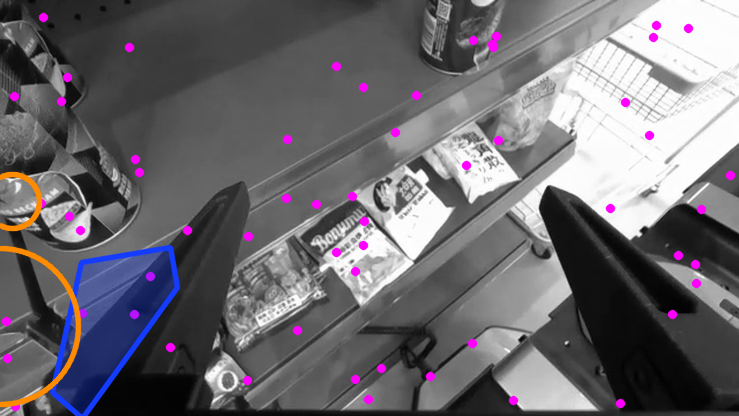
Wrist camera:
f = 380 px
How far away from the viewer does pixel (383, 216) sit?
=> About 713 millimeters.
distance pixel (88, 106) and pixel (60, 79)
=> Roughly 27 millimeters.
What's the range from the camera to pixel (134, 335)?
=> I'd estimate 71 millimeters.
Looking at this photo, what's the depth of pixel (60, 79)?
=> I'd say 315 millimeters.
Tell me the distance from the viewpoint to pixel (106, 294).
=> Depth: 236 millimeters.
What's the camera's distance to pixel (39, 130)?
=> Pixel (39, 130) sits about 191 millimeters away.
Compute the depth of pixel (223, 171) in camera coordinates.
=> 286 millimeters or so.
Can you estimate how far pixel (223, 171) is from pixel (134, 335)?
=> About 232 millimeters, straight-line.
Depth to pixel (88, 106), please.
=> The depth is 330 millimeters.
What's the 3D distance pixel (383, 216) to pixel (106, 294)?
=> Estimated: 516 millimeters.
